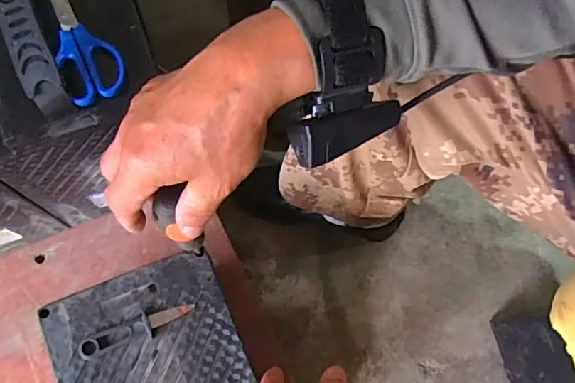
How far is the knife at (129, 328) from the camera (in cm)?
47.0
